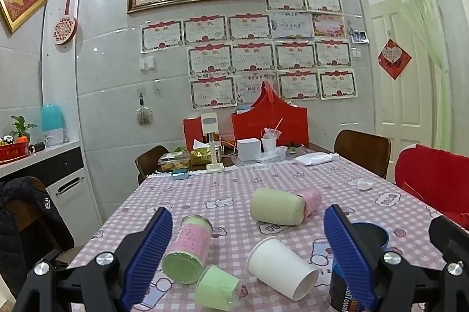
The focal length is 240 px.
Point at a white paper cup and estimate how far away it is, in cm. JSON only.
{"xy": [272, 261], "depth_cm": 30.5}
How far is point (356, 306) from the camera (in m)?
0.23
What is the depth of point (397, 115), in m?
2.14
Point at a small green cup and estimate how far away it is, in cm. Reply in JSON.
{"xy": [217, 289], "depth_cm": 26.5}
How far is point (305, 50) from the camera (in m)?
1.45
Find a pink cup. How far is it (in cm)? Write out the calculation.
Location: (313, 198)
Edges: (306, 188), (315, 211)
Size in the image = sqrt((315 - 306)^2 + (211 - 188)^2) = 25 px
Physical size ≈ 5.6 cm
Depth = focal length * physical size / size in the image = 240 * 5.6 / 25 = 53.8 cm
